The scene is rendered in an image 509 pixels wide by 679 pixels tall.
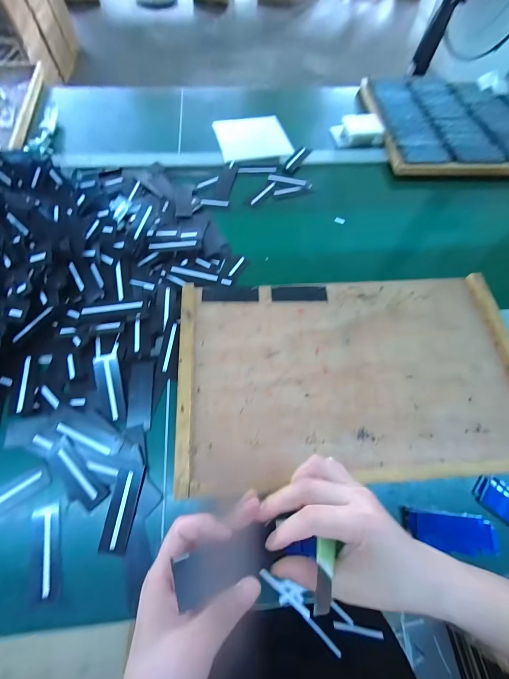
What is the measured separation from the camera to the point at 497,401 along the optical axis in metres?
0.402

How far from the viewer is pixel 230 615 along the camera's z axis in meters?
0.191

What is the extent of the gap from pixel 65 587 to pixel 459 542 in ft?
1.453

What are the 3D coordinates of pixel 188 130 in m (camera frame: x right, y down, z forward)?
(-0.155, -0.491, 0.671)

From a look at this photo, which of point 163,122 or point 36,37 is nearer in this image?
point 163,122

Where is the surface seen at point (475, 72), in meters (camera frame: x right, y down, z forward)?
(0.705, -0.849, 0.908)

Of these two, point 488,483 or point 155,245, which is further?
point 155,245

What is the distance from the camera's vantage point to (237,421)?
1.254 feet

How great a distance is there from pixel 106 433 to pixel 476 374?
521 mm

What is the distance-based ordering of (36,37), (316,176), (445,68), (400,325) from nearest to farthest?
(400,325), (316,176), (445,68), (36,37)

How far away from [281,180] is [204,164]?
171 mm

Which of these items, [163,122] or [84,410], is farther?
[163,122]

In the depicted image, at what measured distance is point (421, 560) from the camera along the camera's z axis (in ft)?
0.750

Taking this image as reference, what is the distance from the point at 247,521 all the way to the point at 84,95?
1.014m

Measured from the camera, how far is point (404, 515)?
1.139ft

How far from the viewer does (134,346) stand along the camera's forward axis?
0.400m

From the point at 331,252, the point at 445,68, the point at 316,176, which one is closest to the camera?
the point at 331,252

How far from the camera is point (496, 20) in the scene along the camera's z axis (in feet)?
2.699

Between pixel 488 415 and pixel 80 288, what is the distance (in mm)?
604

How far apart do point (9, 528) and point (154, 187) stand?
58.0 cm

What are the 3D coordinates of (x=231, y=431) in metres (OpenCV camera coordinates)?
(-0.030, 0.122, 0.377)

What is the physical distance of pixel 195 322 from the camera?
43.7cm

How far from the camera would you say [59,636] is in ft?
2.477
